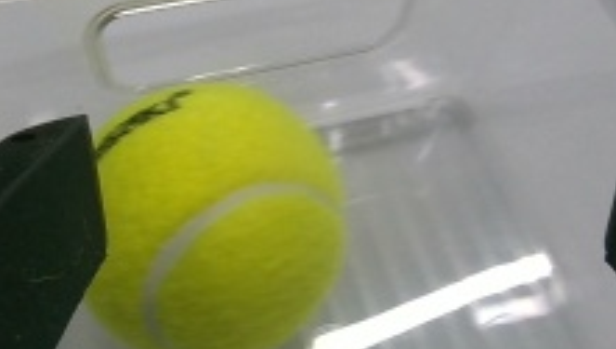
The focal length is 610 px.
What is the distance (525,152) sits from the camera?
0.209 meters

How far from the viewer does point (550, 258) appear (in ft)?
0.618

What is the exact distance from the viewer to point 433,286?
0.181 metres

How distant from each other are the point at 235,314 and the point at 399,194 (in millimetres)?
82

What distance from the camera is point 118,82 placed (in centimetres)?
21.3

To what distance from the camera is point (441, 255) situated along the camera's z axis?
7.33 inches

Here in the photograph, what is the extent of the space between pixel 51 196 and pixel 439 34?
7.21 inches

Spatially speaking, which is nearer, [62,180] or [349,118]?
[62,180]

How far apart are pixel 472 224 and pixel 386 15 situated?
0.093 metres

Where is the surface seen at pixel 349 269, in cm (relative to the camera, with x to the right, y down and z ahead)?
(1.3, 2.9, 18.2)

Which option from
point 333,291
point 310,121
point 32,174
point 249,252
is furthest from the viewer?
point 310,121

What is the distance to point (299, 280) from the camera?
0.138 m

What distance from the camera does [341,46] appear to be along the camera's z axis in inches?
9.00

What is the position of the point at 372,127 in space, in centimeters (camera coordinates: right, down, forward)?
(2.2, -1.6, 21.0)

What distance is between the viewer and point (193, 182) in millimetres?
127

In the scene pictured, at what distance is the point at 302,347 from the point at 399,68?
0.110 m

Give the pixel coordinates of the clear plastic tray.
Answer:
(589, 118)
